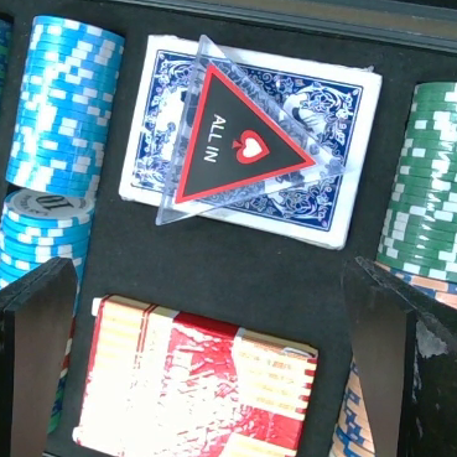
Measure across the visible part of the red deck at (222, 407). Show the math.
Real size ~ 8.9 cm
Edges: (87, 373), (302, 427)
Size in the image = sqrt((302 - 87)**2 + (427 - 373)**2) = 222 px
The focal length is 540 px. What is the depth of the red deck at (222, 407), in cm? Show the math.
Depth = focal length * real size / size in the image = 540 * 8.9 / 222 = 21.6 cm
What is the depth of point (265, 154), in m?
0.192
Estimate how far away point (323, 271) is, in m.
0.207
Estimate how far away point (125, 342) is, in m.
0.217
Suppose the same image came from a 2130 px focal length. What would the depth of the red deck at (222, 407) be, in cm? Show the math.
Depth = focal length * real size / size in the image = 2130 * 8.9 / 222 = 85.4 cm
